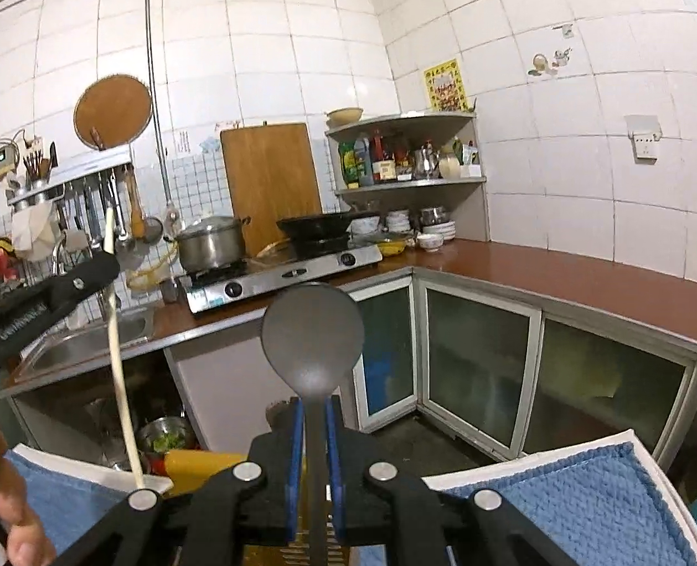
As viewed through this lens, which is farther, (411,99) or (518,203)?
(411,99)

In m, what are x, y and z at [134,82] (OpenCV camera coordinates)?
(-0.893, -0.923, 1.089)

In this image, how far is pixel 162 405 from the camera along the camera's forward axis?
1.21m

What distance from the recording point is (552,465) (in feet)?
0.99

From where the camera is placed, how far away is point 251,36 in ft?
4.42

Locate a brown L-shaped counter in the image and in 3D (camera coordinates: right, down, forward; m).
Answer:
(559, 279), at (0.661, -0.027, 0.921)

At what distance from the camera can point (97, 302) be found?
1161mm

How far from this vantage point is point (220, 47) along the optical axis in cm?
128.3

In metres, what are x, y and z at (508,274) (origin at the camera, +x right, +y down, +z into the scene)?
(0.521, -0.037, 1.026)

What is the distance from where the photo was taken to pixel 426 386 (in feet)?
4.52

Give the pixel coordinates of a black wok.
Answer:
[326,224]

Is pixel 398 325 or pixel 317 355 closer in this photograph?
pixel 317 355

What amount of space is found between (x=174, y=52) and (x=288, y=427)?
5.727 ft

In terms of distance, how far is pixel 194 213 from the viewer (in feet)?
4.48

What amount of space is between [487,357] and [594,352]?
0.40m

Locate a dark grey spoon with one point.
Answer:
(313, 334)

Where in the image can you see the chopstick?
(120, 373)

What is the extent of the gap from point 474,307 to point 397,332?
0.34 m

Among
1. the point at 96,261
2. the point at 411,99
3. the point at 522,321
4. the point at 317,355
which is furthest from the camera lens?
the point at 411,99

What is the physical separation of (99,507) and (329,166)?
166.9cm

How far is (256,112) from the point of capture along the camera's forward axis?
1.44 m

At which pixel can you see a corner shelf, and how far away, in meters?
(410,164), 1.578 meters

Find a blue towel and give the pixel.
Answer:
(588, 530)
